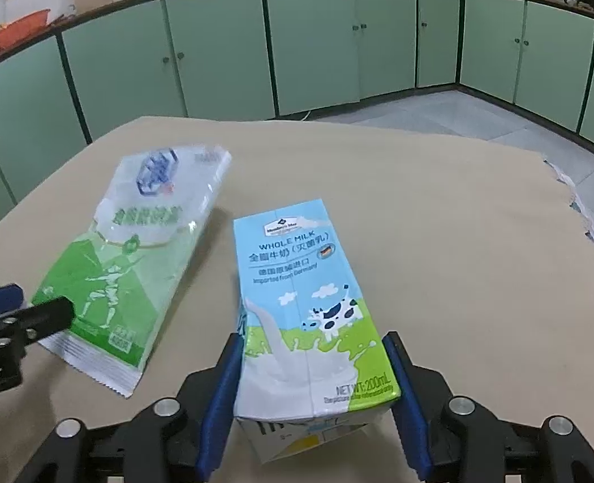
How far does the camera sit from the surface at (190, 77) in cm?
130.0 centimetres

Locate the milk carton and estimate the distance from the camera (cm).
(306, 312), 11.9 centimetres

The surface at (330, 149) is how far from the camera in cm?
30.1 centimetres

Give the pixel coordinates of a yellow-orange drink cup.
There isn't a yellow-orange drink cup in this view.

